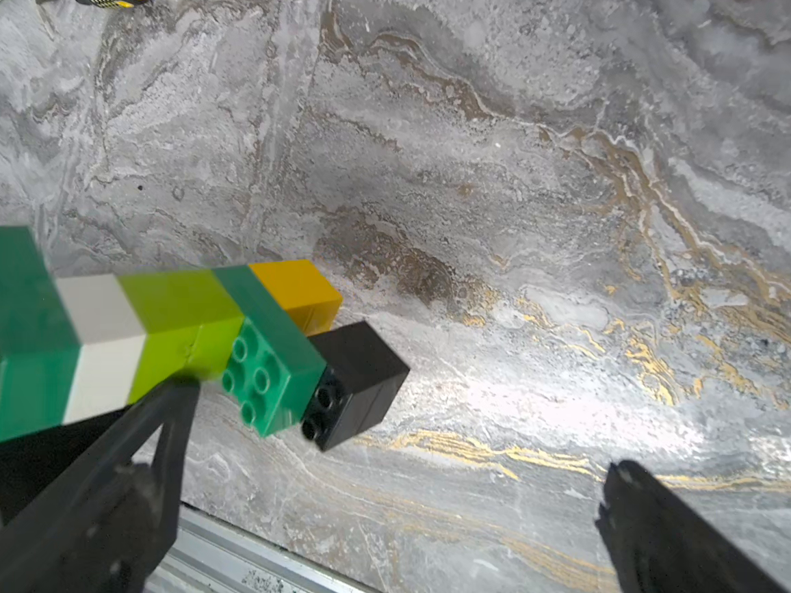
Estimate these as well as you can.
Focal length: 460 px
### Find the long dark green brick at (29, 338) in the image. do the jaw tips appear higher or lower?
Lower

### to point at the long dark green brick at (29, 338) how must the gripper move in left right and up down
Left: 10.3 cm; up: 0.3 cm

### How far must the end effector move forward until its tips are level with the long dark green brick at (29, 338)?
Approximately 4.0 cm

